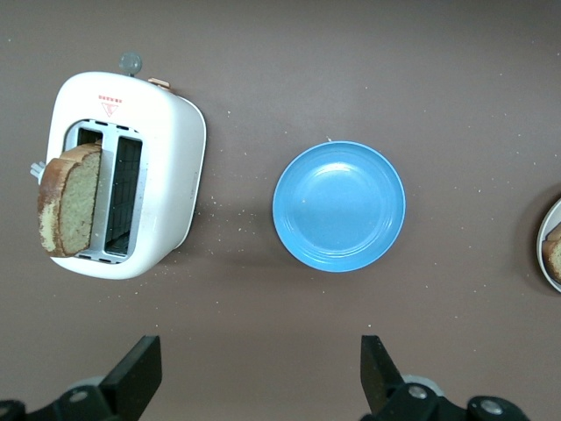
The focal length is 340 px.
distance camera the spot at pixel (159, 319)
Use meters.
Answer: Approximately 0.557 metres.
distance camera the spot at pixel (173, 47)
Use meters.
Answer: Approximately 0.484 metres.
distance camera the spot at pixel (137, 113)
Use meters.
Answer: Approximately 0.345 metres.
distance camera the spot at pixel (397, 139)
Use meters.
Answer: Approximately 0.517 metres.
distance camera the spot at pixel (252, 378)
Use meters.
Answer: Approximately 0.581 metres.
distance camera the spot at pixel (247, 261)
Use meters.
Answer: Approximately 0.544 metres.
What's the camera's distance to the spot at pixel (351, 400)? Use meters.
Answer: Estimated at 0.594 metres.
